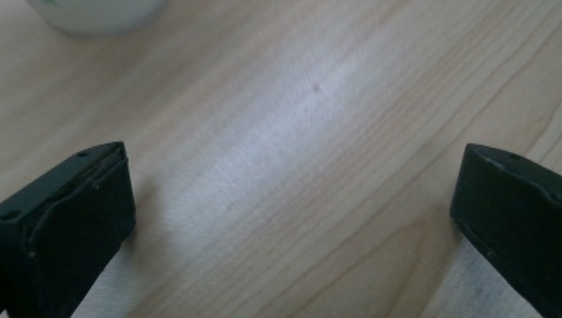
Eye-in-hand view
<question>What depth does the camera see pixel column 163, row 164 at, in inches? Round it.</question>
<answer>4 inches or so.</answer>
<question>Tell me the distance from the viewpoint to pixel column 304, row 38. (Unit: inches) Round it.</question>
<answer>I'd say 5 inches.</answer>
<question>Distance of pixel column 189, row 73 from camera < 10 inches? True or false?</question>
<answer>true</answer>
